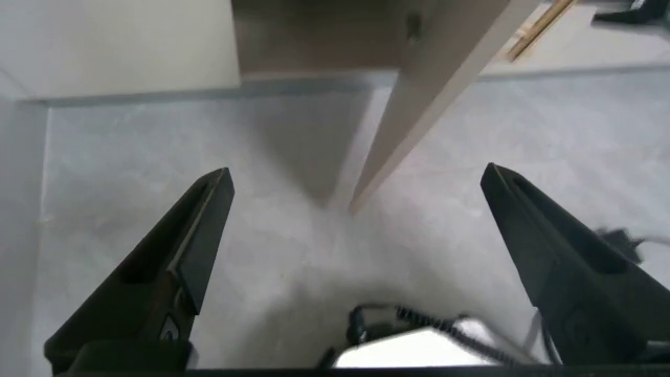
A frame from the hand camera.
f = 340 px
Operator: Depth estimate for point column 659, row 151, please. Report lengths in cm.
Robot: 102.2
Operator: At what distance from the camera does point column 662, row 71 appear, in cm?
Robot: 112.3
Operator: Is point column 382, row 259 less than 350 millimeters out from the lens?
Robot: no
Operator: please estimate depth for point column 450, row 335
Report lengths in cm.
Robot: 52.1
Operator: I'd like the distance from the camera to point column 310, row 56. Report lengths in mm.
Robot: 766
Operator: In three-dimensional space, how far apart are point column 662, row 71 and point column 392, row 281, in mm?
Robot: 1181
